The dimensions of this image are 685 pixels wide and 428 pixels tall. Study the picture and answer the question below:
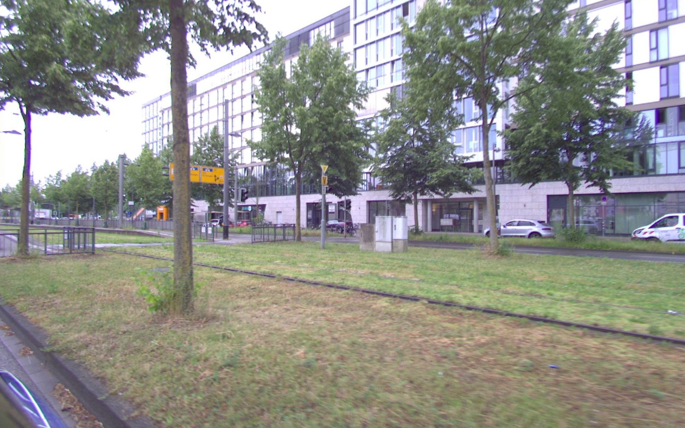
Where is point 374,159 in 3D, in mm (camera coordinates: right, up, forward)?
(1631, 2716, 19990)

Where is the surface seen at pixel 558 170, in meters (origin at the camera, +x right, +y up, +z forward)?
(12.70, 2.46, 22.76)

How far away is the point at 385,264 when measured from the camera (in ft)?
36.0

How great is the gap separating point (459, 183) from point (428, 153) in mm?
3394

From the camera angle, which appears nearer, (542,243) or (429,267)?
(429,267)

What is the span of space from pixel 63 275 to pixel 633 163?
24676 mm

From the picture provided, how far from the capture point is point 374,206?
50.3 meters

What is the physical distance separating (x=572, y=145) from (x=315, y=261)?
55.7 ft

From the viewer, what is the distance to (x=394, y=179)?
28.0 meters

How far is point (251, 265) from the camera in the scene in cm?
1083

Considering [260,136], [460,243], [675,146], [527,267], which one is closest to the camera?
[527,267]

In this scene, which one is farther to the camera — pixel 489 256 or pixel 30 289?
pixel 489 256

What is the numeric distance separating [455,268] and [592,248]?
47.7 ft

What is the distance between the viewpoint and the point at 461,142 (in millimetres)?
38062

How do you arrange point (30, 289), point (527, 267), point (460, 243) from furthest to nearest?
point (460, 243) > point (527, 267) > point (30, 289)

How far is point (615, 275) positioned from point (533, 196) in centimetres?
2892

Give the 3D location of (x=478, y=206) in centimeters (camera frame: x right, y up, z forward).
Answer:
(1409, 76, 4014)

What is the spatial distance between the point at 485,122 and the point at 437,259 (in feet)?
15.9

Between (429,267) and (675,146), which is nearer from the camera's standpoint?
(429,267)

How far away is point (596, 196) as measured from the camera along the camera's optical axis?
3270 cm

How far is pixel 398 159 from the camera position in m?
28.5

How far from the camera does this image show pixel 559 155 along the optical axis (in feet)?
76.6

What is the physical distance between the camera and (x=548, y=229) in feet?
81.3
